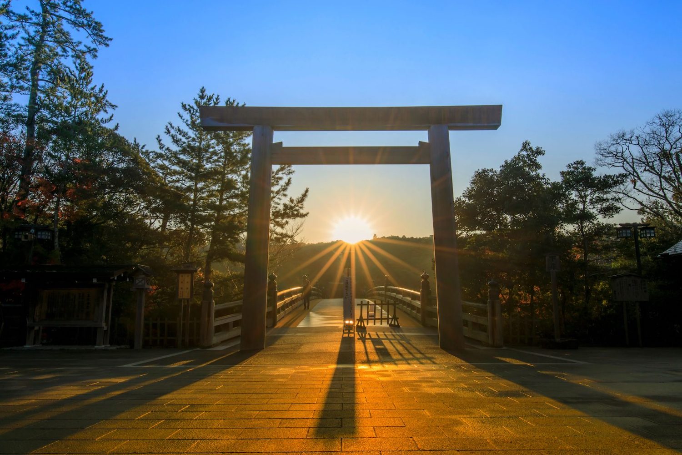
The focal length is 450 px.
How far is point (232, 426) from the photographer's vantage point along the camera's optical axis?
10.4ft

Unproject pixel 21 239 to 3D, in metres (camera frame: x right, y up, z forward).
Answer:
(-9.53, -0.36, 13.46)

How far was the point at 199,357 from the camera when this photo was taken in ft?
27.0

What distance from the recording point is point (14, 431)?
3.06 meters

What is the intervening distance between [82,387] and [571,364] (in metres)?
6.57

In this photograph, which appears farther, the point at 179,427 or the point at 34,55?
the point at 34,55

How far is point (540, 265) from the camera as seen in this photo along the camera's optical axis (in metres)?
15.3

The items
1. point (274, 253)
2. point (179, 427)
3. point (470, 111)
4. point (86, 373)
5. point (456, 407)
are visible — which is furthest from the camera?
point (274, 253)

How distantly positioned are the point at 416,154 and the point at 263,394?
659 cm

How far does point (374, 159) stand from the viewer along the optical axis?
31.9 feet

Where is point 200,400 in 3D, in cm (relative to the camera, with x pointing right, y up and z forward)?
(-126, -155, 405)

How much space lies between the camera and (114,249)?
1688cm

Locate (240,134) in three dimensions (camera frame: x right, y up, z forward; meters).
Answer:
(-4.46, 4.13, 20.06)

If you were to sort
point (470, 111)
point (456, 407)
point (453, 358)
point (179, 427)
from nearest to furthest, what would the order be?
1. point (179, 427)
2. point (456, 407)
3. point (453, 358)
4. point (470, 111)

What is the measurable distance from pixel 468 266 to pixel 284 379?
38.4ft

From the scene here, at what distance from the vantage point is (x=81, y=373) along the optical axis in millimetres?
5961

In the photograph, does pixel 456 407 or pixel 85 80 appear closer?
pixel 456 407

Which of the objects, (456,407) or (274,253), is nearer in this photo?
(456,407)

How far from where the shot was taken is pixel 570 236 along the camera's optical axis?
16734 millimetres

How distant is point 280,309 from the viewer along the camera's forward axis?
16531mm

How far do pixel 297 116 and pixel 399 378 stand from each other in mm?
6069

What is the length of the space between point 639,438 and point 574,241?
15.4 metres

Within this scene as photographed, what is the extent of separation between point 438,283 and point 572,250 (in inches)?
399
